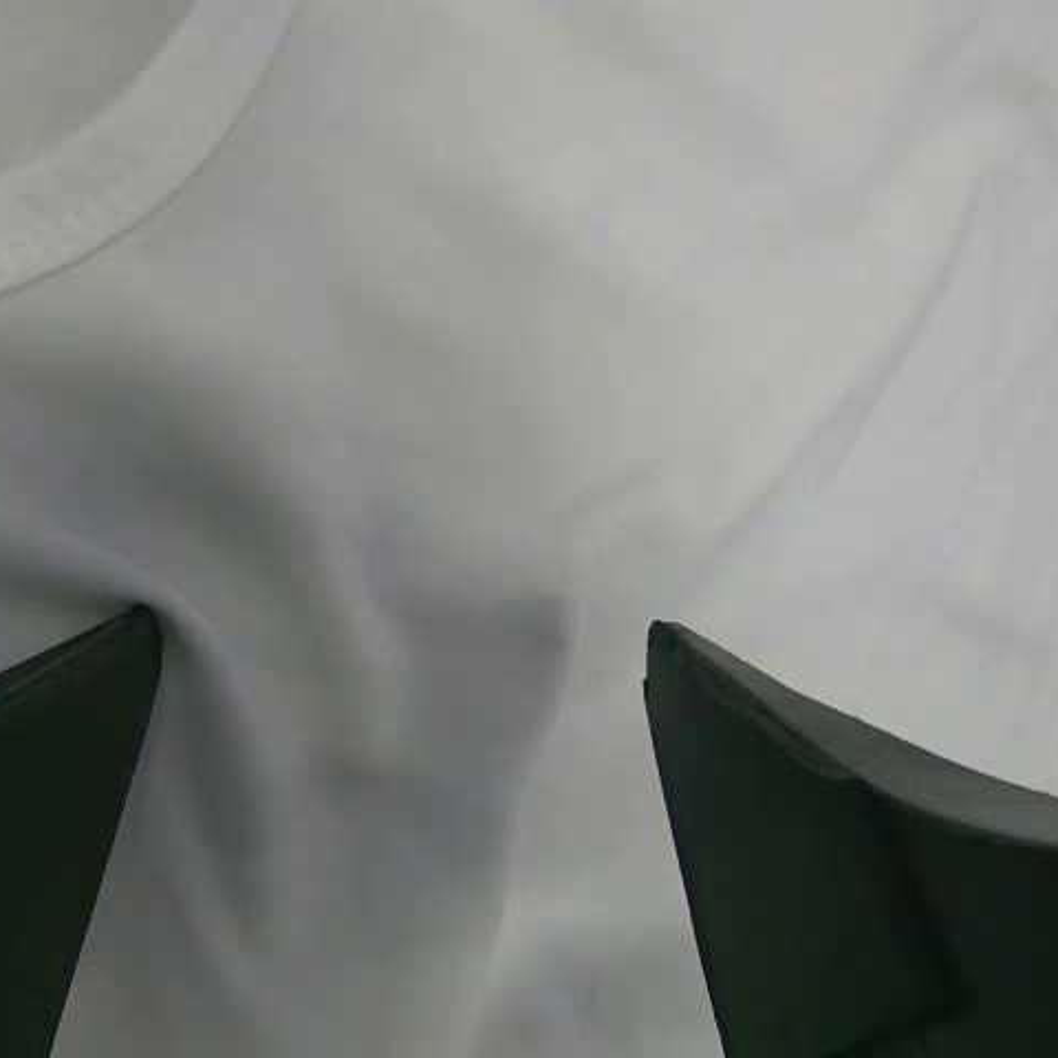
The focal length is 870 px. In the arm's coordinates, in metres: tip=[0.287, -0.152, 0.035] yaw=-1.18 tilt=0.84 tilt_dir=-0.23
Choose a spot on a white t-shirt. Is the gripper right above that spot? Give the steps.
White t-shirt: pixel (419, 347)
Where the gripper would land: (327, 597)
Gap right in the image ≈ 0.020 m
Gap up in the image ≈ 0.049 m
Image right, in the arm's axes = (cos(yaw), sin(yaw)) = (cos(-1.18), sin(-1.18)) = (0.381, -0.925)
Image up, in the arm's axes = (-sin(yaw), cos(yaw)) = (0.925, 0.381)
Move = gap right × image right + gap up × image up = 0.020 × (0.381, -0.925) + 0.049 × (0.925, 0.381) = (0.053, 0.000) m
Target = tip + move = (0.287, -0.152) + (0.053, 0.000) = (0.340, -0.152) m
Distance to move = √(0.053² + 0.000²) = 0.053 m
Lined up (within 0.02 m)? 0.053 ≥ 0.02, so no
